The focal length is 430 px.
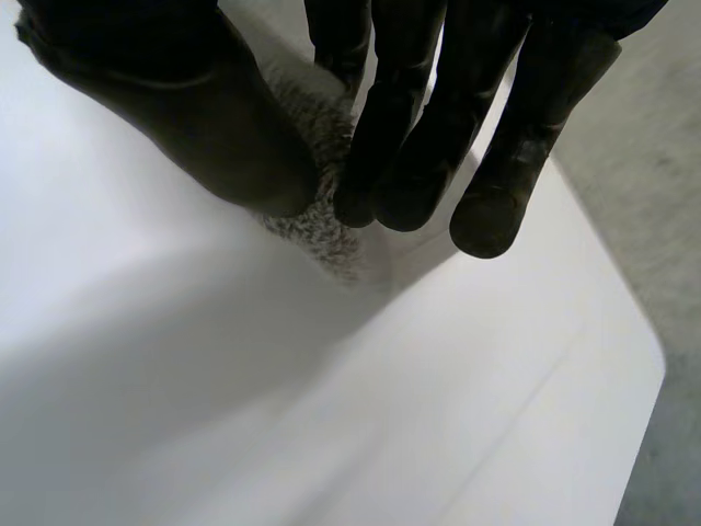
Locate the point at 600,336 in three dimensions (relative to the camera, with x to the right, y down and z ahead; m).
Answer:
(0.275, 0.084, 0.464)

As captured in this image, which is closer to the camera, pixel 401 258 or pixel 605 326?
pixel 401 258

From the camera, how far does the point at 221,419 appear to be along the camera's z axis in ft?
0.658

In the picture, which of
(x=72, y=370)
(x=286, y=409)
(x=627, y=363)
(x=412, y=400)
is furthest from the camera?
(x=627, y=363)

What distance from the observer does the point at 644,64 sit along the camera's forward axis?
0.508 m

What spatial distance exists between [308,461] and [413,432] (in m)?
0.075

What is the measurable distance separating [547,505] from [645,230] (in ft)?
1.338

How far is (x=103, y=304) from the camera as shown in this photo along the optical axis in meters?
0.189

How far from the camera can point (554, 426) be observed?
353mm

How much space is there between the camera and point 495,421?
0.311 meters

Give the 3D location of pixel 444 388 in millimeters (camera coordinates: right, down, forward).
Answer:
(66, 87, 291)

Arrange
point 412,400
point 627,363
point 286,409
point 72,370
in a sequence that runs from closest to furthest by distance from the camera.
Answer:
point 72,370
point 286,409
point 412,400
point 627,363

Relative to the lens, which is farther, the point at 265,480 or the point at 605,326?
the point at 605,326

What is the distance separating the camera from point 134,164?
0.223 m

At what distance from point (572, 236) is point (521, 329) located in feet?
0.719

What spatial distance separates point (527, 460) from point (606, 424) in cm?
14.4

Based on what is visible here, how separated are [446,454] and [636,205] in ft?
1.529

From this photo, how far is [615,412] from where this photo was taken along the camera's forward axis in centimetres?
42.5

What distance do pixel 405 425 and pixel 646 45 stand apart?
1.740 ft

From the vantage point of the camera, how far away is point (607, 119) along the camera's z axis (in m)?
0.550

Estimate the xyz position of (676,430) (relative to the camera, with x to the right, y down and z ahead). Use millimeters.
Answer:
(462, 240, 599)

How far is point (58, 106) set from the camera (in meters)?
0.211
